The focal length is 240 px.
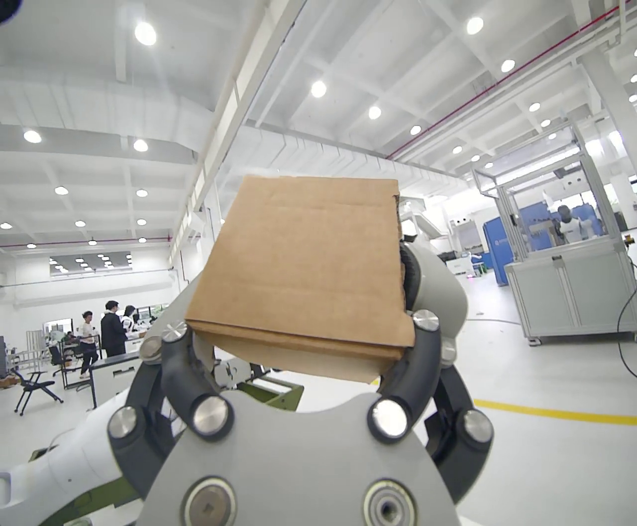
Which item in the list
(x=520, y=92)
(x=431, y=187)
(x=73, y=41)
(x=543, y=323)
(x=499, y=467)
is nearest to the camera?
(x=499, y=467)

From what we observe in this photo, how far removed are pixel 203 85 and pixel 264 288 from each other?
588.2cm

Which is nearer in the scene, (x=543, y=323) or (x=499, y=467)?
(x=499, y=467)

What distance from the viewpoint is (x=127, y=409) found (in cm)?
7.0

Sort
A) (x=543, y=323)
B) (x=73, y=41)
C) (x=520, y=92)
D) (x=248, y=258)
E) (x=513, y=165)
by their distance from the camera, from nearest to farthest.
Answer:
(x=248, y=258) → (x=543, y=323) → (x=513, y=165) → (x=73, y=41) → (x=520, y=92)

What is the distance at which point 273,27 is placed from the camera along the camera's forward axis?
10.769ft

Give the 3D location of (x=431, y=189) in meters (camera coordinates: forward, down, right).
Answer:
(7.893, -2.209, 4.145)

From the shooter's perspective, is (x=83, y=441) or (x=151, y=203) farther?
(x=151, y=203)

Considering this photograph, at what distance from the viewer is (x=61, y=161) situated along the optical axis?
4737 mm

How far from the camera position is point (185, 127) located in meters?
5.008

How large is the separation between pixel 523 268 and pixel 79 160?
7902mm

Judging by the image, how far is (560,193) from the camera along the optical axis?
9.497 ft

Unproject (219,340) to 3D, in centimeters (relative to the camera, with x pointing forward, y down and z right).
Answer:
(9.0, 3.2, -3.4)

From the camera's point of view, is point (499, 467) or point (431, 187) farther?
point (431, 187)

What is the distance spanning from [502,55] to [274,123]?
5.367 metres

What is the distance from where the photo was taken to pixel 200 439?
0.055 m

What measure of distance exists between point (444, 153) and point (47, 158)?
1015.6cm

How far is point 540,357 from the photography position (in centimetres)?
202.4

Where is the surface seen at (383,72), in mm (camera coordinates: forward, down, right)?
(5032, -3995, 1650)

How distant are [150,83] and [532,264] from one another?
21.109 feet

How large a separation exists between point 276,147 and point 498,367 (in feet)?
19.756

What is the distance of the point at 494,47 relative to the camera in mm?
4503

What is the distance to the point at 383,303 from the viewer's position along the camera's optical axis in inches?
3.16
